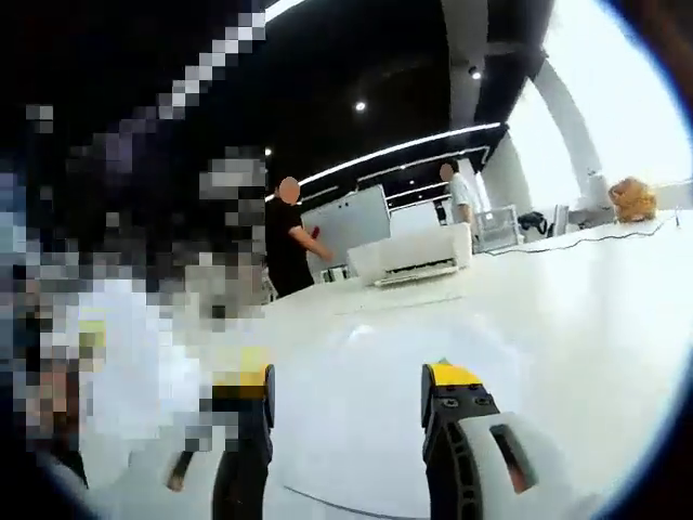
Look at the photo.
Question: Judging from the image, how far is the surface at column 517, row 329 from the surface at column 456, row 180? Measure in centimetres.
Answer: Estimated: 225.2 centimetres.

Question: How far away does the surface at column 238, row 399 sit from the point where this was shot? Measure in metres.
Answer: The depth is 0.071 metres.

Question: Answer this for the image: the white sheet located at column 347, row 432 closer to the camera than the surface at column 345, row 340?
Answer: yes

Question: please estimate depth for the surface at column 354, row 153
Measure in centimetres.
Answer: It's roughly 382.8 centimetres from the lens.

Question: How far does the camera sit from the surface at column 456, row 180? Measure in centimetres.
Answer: Roughly 204.3 centimetres.

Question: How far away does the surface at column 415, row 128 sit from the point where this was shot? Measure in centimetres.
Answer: That's 327.4 centimetres.

